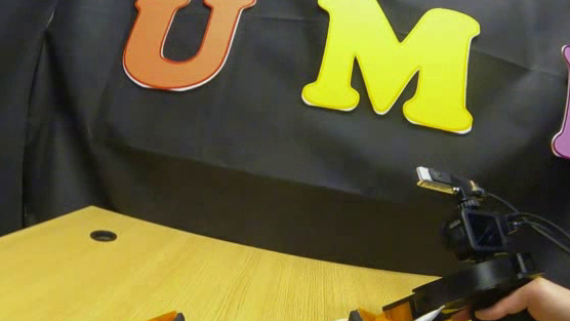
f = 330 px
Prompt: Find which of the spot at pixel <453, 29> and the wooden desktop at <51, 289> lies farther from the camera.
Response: The spot at pixel <453, 29> is the more distant one.

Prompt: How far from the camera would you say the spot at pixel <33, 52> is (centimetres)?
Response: The camera is 55 cm from the spot at pixel <33, 52>.

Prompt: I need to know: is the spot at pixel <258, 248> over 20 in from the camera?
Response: yes

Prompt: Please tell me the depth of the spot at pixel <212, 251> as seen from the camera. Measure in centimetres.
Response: Close to 57 cm.

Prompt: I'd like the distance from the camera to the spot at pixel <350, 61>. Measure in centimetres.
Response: The camera is 63 cm from the spot at pixel <350, 61>.

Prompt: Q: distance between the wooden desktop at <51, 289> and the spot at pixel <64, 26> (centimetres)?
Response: About 66 cm.

